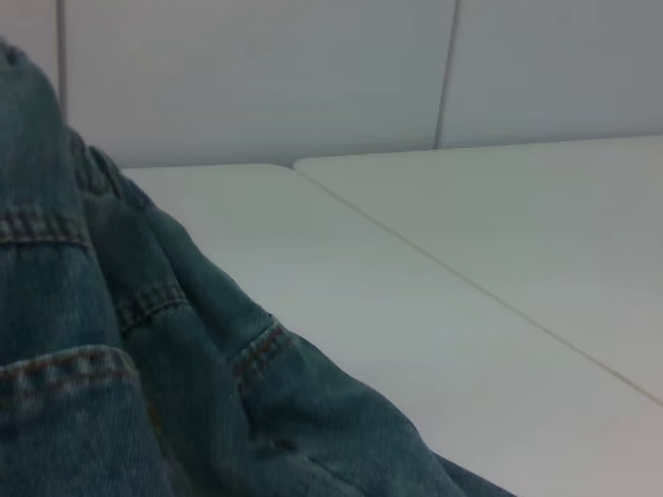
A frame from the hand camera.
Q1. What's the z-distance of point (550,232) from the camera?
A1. 67.7 cm.

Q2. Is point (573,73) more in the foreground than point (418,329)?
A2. No.

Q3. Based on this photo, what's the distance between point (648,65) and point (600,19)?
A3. 11.5 cm.

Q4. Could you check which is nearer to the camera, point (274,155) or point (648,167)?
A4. Point (274,155).

